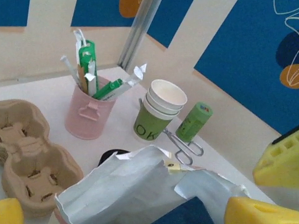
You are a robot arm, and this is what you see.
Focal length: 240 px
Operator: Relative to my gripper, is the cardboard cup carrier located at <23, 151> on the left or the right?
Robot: Left
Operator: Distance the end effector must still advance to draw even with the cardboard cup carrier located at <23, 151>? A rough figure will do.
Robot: 0.24m
